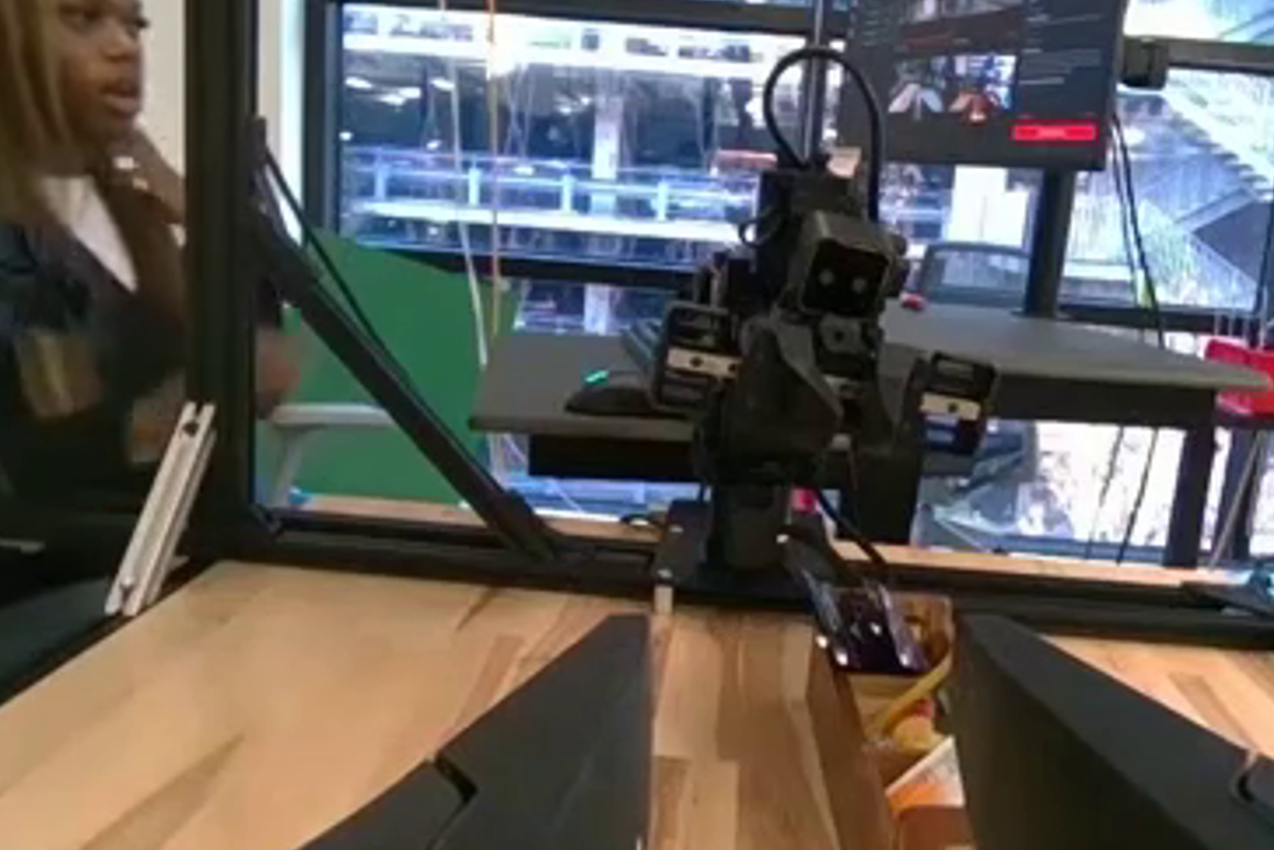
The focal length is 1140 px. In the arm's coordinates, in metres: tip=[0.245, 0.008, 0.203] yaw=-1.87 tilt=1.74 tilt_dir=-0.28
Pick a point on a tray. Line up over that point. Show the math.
Tray: at (915, 827)
Going straight down, the gripper lands: below the image
Offset right in the image: about 0.074 m
Offset up in the image: about 0.279 m
Image right, in the arm's axes = (cos(yaw), sin(yaw)) = (cos(-1.87), sin(-1.87)) = (-0.295, -0.956)
Image up, in the arm's axes = (-sin(yaw), cos(yaw)) = (0.956, -0.295)
Move = offset right * image right + offset up * image up = 0.074 * (-0.295, -0.956) + 0.279 * (0.956, -0.295) = (0.245, -0.153) m
New position = tip + move = (0.245, 0.008) + (0.245, -0.153) = (0.490, -0.145) m
Distance to move = sqrt(0.245^2 + (-0.153)^2) = 0.289 m
Already lined up (within 0.02 m)? 0.289 >= 0.02, so no
